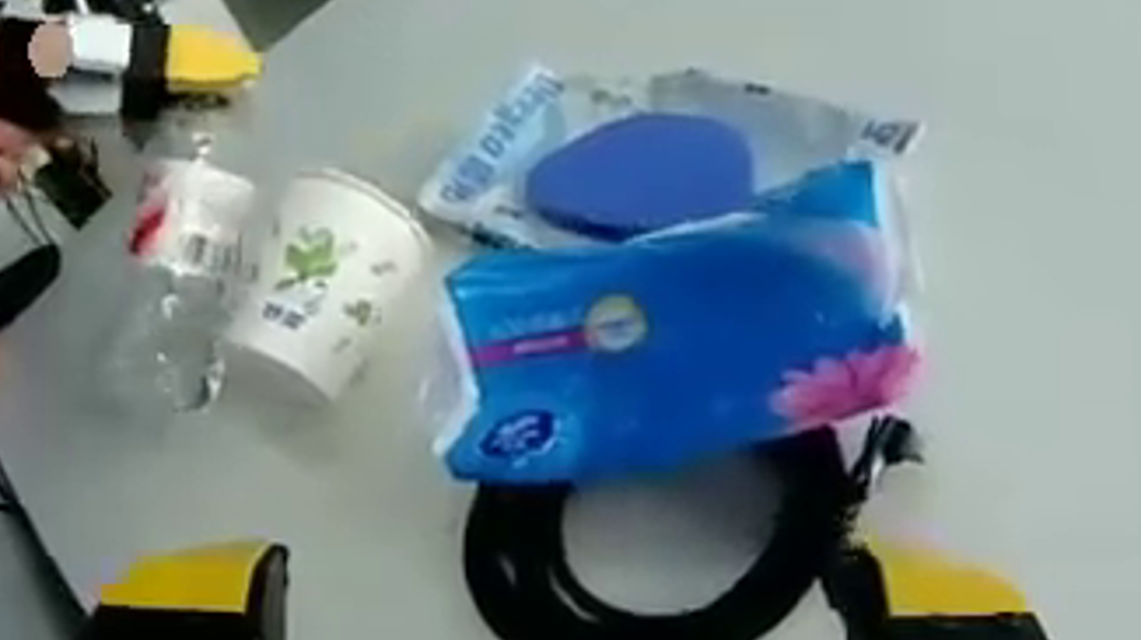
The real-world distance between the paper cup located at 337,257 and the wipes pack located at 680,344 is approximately 14.4 cm.
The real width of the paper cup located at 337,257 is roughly 5.9 cm.
